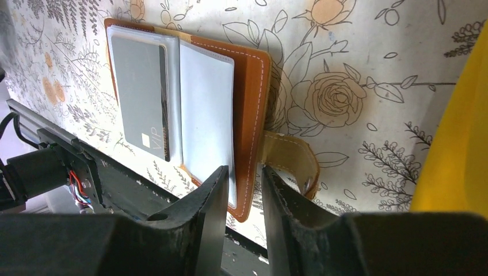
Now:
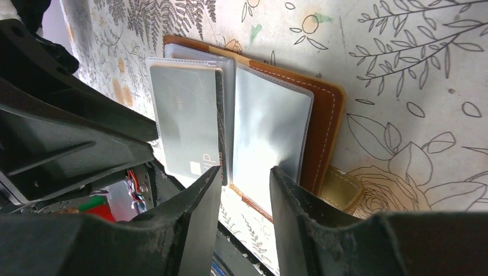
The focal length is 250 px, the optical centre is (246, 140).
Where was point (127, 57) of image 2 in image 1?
[52, 49]
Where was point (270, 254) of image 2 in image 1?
hidden
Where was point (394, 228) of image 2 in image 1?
on the gripper
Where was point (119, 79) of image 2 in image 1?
[49, 75]
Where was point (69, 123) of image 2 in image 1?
out of view
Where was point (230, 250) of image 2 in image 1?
hidden
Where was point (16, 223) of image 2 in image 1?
on the gripper
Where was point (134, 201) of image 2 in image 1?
[81, 210]
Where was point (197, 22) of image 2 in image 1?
out of view
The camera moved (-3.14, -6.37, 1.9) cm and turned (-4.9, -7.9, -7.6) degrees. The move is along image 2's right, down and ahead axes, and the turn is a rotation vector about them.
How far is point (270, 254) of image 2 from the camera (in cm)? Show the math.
Same point in image 1: hidden, so can't triangulate
Depth by eye ≈ 19.0 cm
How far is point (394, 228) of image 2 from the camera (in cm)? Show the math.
Same point in image 1: it moves with the camera, so can't triangulate
Depth by eye ≈ 3.1 cm
